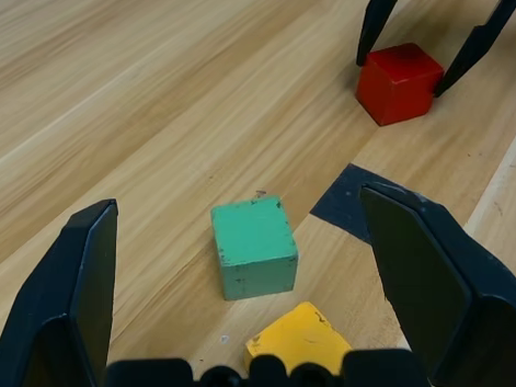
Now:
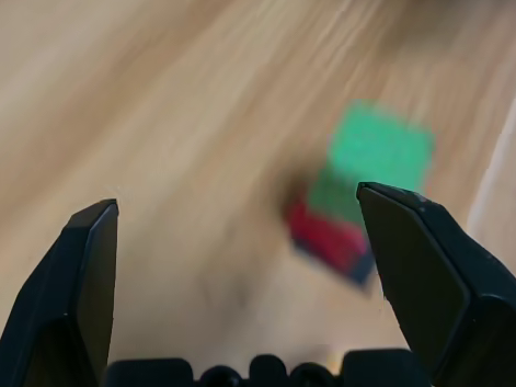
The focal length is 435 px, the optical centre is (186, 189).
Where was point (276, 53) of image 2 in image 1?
[309, 75]
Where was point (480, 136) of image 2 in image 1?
[503, 131]
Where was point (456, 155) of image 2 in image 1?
[477, 146]
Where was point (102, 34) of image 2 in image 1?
[165, 68]
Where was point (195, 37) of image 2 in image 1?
[240, 67]
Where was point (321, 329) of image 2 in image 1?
[339, 278]
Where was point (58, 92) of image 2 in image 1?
[128, 107]
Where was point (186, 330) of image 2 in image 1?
[218, 274]
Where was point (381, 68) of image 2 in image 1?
hidden
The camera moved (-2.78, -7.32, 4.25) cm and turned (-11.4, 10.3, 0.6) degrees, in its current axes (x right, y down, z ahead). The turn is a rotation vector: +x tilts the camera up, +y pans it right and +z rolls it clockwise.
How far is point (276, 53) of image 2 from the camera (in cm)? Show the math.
Same point in image 1: (309, 75)
Lens distortion: small
With the camera's turn undone = (309, 75) rotated by (11.4, -10.3, -0.6) degrees = (232, -19)
Parallax in y = -19 - 53 = -72 px
Pixels from centre = -19 - 189 = -208 px
Depth = (focal length * move down - pixels from centre * move ahead) / parallax = (435 * (-7.32) - (-208) * 4.25) / (-72) = (-3184.2 - (-884)) / (-72) = -2300.2 / (-72) = 31.9 cm
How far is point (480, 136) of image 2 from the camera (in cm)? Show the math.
Same point in image 1: (503, 131)
Lens distortion: small
With the camera's turn undone = (503, 131) rotated by (11.4, -10.3, -0.6) degrees = (406, 48)
Parallax in y = 48 - 136 = -88 px
Pixels from centre = 48 - 189 = -141 px
Depth = (focal length * move down - pixels from centre * move ahead) / parallax = (435 * (-7.32) - (-141) * 4.25) / (-88) = (-3184.2 - (-599.25)) / (-88) = -2584.95 / (-88) = 29.4 cm
